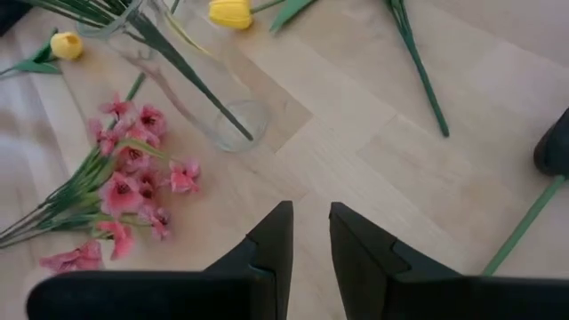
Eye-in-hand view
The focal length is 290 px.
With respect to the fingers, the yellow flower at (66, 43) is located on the left.
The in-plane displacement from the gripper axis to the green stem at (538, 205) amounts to 14cm right and 3cm down.
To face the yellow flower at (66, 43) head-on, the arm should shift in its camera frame up.
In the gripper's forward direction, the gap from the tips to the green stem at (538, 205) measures 6cm.
